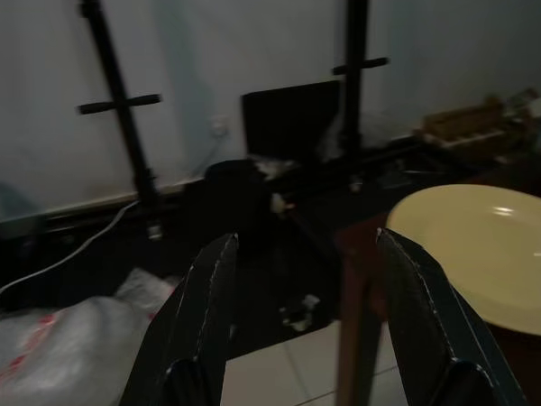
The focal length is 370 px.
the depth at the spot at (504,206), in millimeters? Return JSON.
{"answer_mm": 422}

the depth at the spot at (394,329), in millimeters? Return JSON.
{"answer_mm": 88}

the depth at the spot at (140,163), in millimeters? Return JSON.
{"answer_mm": 1331}

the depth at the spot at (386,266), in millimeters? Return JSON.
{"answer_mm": 105}

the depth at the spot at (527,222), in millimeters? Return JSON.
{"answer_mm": 403}

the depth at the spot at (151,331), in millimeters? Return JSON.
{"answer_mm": 76}

